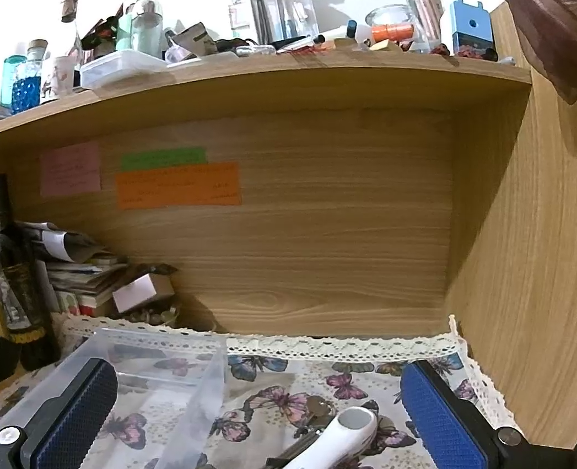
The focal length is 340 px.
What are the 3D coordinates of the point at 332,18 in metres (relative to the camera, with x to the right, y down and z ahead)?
(0.073, -0.329, 0.440)

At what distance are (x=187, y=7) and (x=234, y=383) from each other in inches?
21.77

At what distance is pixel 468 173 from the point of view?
1.297ft

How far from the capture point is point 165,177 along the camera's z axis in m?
0.491

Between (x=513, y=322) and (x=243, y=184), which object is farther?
(x=243, y=184)

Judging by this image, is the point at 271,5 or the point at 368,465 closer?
the point at 368,465

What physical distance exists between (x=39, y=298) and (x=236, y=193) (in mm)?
329

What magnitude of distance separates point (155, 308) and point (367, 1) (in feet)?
1.887

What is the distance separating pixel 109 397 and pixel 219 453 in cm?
23.0

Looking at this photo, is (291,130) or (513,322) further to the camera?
(291,130)

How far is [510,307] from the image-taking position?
0.929 feet

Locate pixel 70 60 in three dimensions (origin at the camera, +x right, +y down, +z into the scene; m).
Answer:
(-0.242, -0.210, 0.296)

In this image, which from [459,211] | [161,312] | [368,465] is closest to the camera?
[368,465]

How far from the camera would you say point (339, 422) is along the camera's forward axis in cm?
27.2

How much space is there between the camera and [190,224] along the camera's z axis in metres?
0.502

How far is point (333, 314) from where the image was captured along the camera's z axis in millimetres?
510

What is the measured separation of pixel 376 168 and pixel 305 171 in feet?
0.330

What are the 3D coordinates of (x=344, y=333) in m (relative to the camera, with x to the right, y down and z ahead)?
(0.089, 0.152, 0.512)

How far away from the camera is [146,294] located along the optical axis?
44.9cm

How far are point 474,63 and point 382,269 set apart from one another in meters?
0.327

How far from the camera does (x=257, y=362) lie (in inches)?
16.26

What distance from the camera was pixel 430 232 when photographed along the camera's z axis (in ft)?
1.551

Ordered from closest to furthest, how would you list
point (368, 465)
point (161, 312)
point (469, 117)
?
point (368, 465) → point (469, 117) → point (161, 312)
